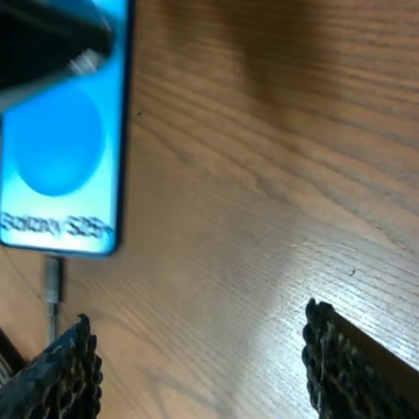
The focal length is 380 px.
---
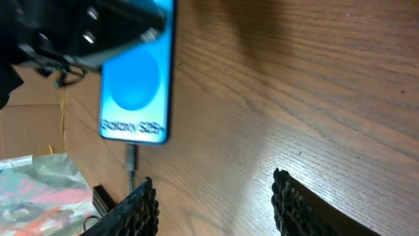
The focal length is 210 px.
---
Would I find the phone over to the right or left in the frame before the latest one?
left
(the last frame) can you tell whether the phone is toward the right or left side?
left
